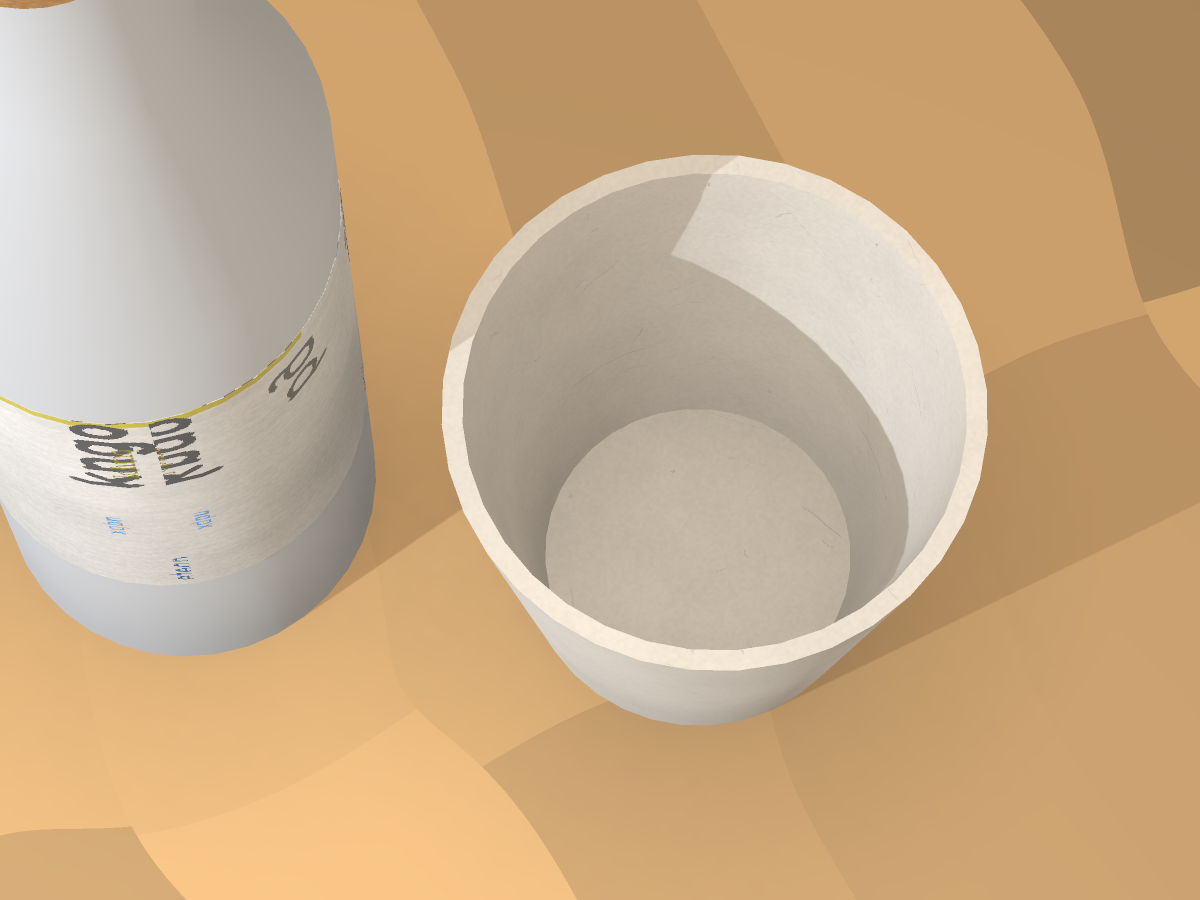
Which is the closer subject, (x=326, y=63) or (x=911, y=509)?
(x=911, y=509)

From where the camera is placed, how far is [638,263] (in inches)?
24.20

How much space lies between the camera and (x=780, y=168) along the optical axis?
23.45 inches

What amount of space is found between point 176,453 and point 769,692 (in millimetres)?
107

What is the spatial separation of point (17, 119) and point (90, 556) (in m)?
0.134

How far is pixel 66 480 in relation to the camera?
0.568 m

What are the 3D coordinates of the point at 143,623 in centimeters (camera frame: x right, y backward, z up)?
(-7.1, -63.3, -2.7)

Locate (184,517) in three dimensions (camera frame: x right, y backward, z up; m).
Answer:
(-0.060, -0.582, -0.010)

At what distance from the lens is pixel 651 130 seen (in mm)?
679

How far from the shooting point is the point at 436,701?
2.125 ft

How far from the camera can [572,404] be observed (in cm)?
64.0

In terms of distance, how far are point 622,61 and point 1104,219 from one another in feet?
0.279

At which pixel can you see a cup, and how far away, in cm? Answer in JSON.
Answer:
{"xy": [712, 428], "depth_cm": 65.9}

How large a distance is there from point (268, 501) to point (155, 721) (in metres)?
0.070

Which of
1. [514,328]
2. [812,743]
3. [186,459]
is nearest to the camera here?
[186,459]

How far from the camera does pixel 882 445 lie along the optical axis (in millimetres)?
628

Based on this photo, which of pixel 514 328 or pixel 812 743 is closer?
pixel 514 328

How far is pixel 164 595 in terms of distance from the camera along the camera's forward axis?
24.29 inches
